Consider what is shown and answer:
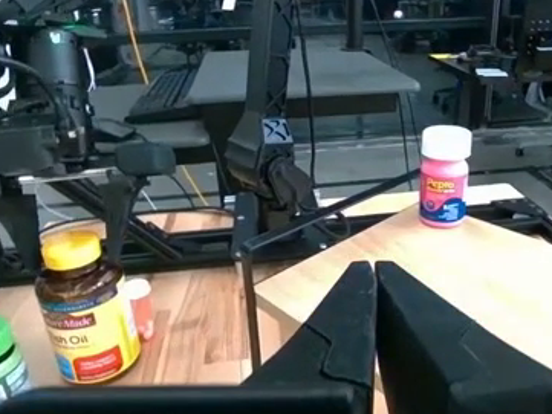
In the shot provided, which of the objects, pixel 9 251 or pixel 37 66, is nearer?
pixel 37 66

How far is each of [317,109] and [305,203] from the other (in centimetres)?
40.0

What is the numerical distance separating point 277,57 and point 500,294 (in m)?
0.38

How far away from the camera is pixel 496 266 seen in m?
0.34

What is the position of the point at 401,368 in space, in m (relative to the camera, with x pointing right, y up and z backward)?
(0.020, -0.026, -0.078)

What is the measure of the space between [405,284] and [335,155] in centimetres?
342.2

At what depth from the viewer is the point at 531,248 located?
1.159 ft

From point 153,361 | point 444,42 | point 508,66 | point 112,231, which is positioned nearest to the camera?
point 112,231

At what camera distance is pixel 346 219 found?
70.4 cm

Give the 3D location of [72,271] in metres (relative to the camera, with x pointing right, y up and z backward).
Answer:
(-0.168, -0.054, -0.439)

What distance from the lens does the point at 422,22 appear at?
339.0cm

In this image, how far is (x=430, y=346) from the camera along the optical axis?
0.216ft

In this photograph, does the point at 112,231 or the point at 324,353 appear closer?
the point at 324,353

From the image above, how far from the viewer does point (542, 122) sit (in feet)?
10.55

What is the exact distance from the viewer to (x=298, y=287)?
0.34m

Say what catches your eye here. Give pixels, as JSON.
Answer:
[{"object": "white cap", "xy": [136, 287]}]

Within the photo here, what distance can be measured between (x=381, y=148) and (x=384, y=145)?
0.162 ft

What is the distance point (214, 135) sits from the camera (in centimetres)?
103.5
